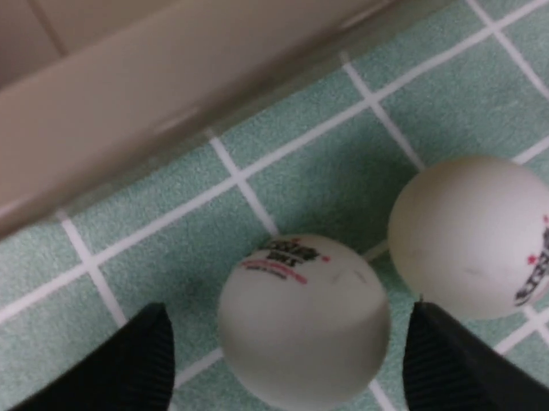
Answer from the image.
> Give me the depth of the spot at 261,24. Give it in cm. Leave out the unit.
7.7
> I'd like the distance from the camera to the spot at 151,378. Give it in cm. Leave out the unit.
10.2
> Is the spot at 501,170 farther from the camera than the spot at 482,94?
Nope
> Where along the depth axis is the spot at 108,306, counting from the camera? Give it in cm. Leave out the unit.
14.1
